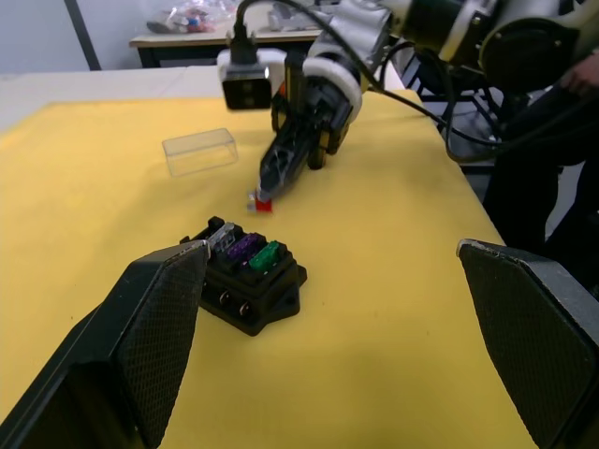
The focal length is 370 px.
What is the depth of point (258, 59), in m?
0.28
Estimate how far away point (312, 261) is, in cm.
22.2
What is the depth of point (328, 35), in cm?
28.4
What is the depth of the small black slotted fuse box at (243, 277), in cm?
18.9
